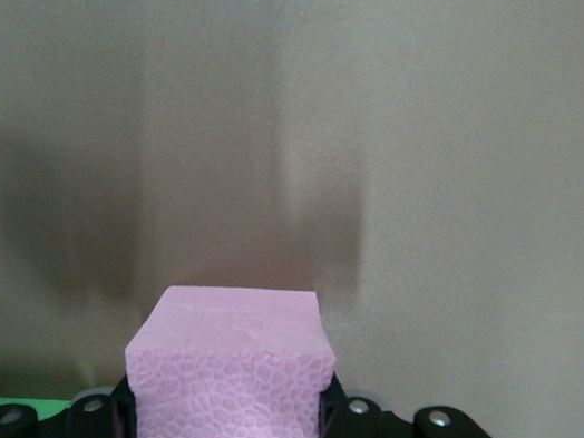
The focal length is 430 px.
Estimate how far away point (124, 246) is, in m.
0.172
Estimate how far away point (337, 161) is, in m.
0.166
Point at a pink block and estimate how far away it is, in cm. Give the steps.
Position in the image: (230, 365)
Edge pixels: (130, 383), (328, 383)
Size in the image = 328 - 130 = 198 px
Actual size ≈ 5.7 cm
Distance from the camera = focal length × actual size / size in the image = 430 × 5.7 / 198 = 12.4 cm
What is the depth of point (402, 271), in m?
0.174
